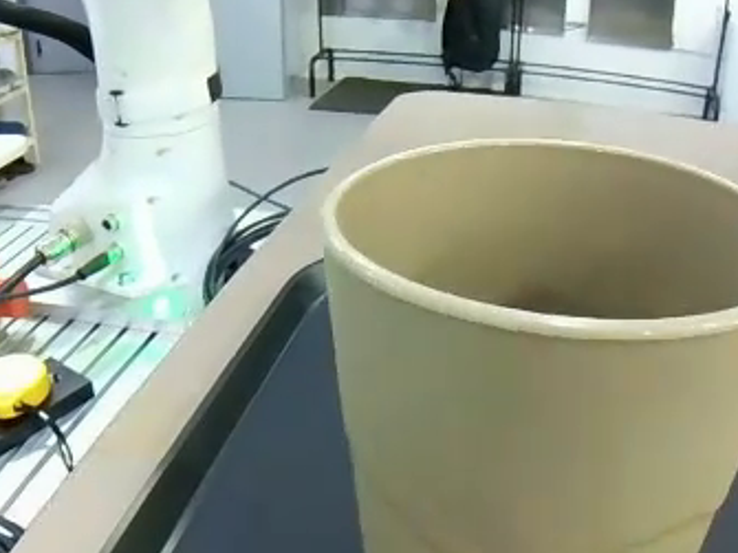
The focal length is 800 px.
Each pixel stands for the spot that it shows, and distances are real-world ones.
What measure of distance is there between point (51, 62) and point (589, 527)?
15.953 ft

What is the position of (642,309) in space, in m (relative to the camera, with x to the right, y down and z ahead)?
(0.061, 0.007, 0.171)

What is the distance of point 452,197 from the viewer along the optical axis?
16.9 cm

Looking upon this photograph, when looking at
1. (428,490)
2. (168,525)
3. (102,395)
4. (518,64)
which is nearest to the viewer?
(428,490)

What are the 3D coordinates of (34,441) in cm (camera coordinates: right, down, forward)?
(-25.1, 11.7, 55.0)

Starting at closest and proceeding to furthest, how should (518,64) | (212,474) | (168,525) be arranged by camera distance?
(168,525) < (212,474) < (518,64)

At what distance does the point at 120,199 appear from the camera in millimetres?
692

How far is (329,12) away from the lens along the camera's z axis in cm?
406.2

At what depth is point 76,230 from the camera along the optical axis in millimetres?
707

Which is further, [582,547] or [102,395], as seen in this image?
[102,395]

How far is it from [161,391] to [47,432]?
25.1 cm

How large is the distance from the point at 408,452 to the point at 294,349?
0.865 feet

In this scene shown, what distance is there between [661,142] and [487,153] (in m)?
0.593

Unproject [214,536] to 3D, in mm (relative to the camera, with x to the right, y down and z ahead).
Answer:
(-58, 94, 278)

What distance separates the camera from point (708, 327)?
0.104m

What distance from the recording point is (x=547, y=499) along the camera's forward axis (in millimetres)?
119

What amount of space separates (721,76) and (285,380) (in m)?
3.908

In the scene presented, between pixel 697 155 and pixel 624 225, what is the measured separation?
1.836ft

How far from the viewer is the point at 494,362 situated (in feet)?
0.360

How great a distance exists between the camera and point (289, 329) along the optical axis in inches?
15.81

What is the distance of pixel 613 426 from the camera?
0.110m

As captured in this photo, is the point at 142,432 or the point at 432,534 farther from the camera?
the point at 142,432

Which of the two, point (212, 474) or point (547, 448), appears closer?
point (547, 448)
